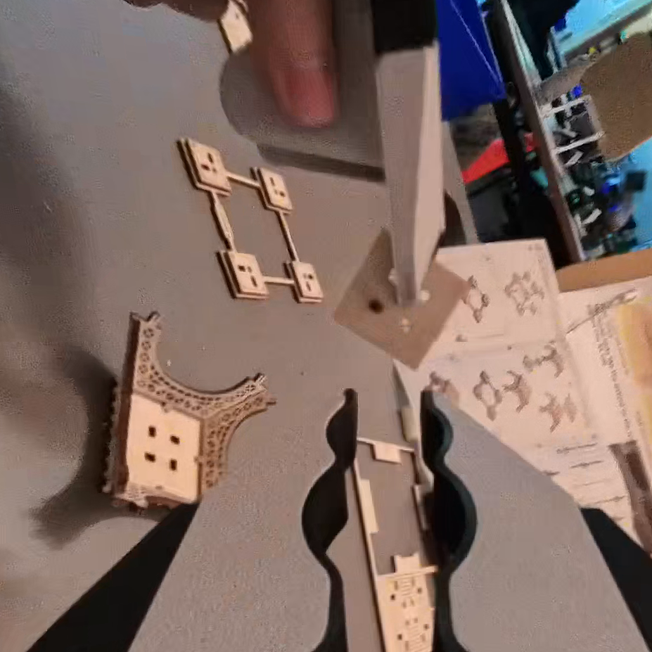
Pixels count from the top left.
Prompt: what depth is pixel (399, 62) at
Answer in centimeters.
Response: 15.5cm.

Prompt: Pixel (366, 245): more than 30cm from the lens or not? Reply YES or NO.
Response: YES.

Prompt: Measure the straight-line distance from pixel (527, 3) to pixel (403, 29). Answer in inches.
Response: 196.0in.

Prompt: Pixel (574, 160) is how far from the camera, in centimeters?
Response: 220.2cm.

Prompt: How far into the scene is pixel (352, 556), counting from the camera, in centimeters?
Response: 30.4cm.

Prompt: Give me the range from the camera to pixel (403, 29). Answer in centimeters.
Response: 15.2cm.

